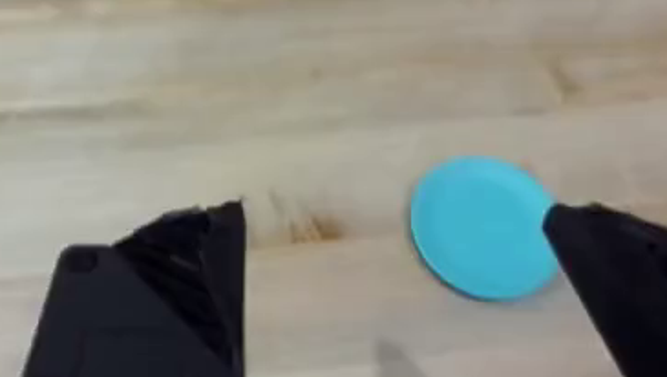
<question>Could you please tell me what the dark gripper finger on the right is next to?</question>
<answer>The turquoise plate</answer>
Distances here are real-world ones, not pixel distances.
<question>how far apart pixel 79,213 and pixel 561,343</question>
<answer>36.0 cm</answer>
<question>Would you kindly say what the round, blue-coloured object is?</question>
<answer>A plate</answer>
<question>Is pixel 179,2 farther from the camera than pixel 94,200, or is it the other way around?</question>
<answer>Pixel 179,2</answer>
<question>Could you estimate how far the turquoise plate @ 481,227 is from the camera?</question>
<answer>52.1 cm</answer>
<question>What depth would a depth sensor at the camera report for pixel 253,229?</question>
<answer>49.3 cm</answer>
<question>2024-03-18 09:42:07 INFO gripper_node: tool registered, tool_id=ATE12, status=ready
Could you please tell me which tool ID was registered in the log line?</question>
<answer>The registered tool ID is ATE12.</answer>
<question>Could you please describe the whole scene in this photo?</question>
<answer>The view looks down on a light wooden surface with visible grain. A round turquoise plate lies on it, right of centre, and dark gripper fingers reach in from the lower left and the right edge. The image is somewhat blurry.</answer>
